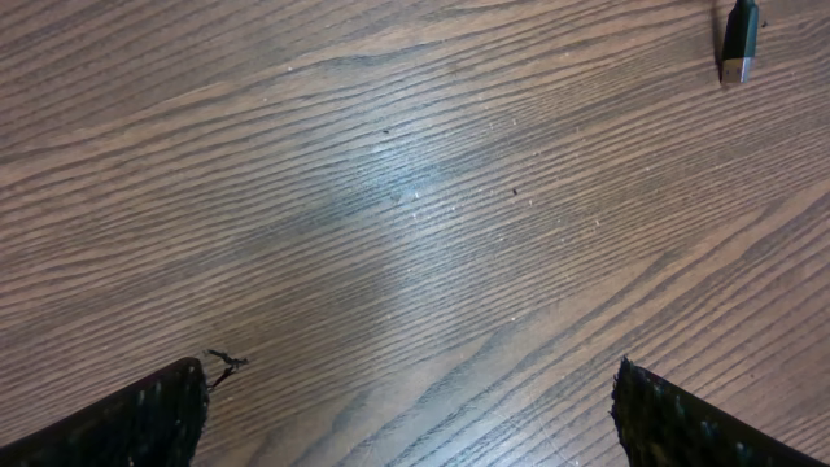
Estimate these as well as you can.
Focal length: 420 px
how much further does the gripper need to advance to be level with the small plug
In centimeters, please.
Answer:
18.1cm
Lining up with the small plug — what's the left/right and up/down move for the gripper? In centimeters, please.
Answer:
right by 17.6cm, up by 7.4cm
